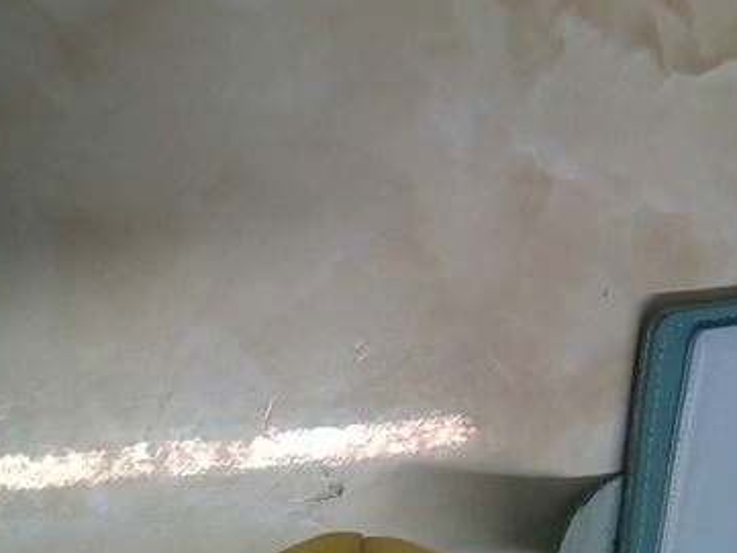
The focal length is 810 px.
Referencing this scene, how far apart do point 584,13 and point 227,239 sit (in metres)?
0.08

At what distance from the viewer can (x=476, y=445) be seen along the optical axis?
0.563 ft

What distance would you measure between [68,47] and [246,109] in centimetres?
2.9

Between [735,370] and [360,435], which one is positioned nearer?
[360,435]

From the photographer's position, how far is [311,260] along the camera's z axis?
145 millimetres

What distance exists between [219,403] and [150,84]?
5.7cm

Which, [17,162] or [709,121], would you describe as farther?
[709,121]

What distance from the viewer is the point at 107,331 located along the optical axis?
0.436 feet

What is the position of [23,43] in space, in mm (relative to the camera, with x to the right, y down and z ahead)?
(-51, -34, 117)

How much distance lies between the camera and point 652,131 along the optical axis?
16.8 centimetres

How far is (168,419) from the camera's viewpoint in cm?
14.2

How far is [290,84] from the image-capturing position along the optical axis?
0.442ft

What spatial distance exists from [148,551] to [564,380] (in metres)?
0.09

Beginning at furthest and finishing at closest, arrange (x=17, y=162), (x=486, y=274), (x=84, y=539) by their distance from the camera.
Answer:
(x=486, y=274) → (x=84, y=539) → (x=17, y=162)

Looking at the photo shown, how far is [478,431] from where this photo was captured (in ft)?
0.56

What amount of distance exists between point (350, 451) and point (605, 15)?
99 millimetres

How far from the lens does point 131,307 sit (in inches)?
5.25

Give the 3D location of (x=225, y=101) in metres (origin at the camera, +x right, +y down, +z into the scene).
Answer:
(-0.023, -0.029, 0.131)

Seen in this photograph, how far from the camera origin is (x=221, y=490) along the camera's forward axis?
0.15 metres

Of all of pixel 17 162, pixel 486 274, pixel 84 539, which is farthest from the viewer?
pixel 486 274

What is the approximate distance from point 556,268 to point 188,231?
0.08 metres

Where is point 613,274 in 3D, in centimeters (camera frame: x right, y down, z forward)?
(5.3, 0.0, 17.4)

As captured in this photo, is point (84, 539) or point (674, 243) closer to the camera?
point (84, 539)
